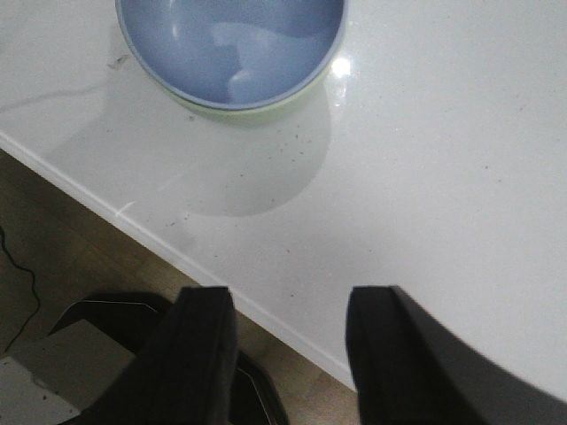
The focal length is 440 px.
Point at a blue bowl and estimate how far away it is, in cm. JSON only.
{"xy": [231, 55], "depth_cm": 33.3}
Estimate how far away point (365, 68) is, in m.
0.326
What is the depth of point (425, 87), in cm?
32.1
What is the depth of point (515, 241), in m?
0.288
